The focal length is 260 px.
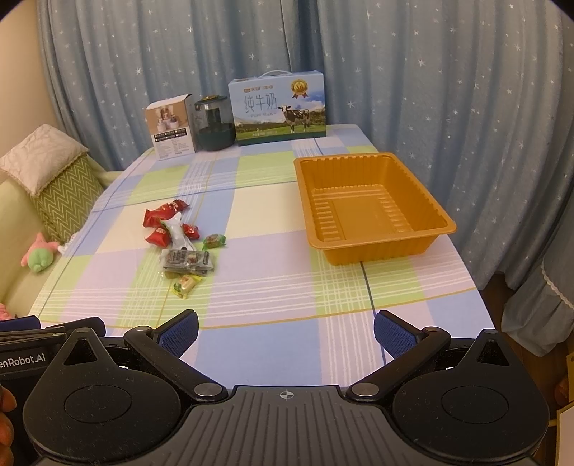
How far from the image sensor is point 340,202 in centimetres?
46.4

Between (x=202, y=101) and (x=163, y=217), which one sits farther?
(x=202, y=101)

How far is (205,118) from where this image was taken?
65.1 cm

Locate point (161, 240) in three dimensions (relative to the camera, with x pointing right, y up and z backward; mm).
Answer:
(-198, 15, -408)

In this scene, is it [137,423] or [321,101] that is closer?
[137,423]

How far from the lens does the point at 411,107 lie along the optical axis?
707mm

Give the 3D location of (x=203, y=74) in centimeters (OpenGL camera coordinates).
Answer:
(-29.8, 65.9, -82.4)

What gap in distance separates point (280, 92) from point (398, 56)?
1.324 ft

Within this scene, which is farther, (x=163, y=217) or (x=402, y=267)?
(x=163, y=217)

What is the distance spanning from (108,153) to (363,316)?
1.42 m

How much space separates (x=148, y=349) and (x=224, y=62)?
101.8 centimetres

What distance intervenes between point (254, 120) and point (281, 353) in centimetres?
61.1

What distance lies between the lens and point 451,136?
29.05 inches

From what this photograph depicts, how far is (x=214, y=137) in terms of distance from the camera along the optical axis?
680 mm

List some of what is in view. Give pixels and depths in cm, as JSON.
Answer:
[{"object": "green-wrapped sweet", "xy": [214, 240], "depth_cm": 40.5}, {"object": "empty orange tray", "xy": [387, 247], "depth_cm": 33.1}, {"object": "yellow-green sweet", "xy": [185, 286], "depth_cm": 34.6}]

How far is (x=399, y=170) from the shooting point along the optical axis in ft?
1.42

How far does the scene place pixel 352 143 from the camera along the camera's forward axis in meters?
0.67

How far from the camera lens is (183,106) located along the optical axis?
632 mm
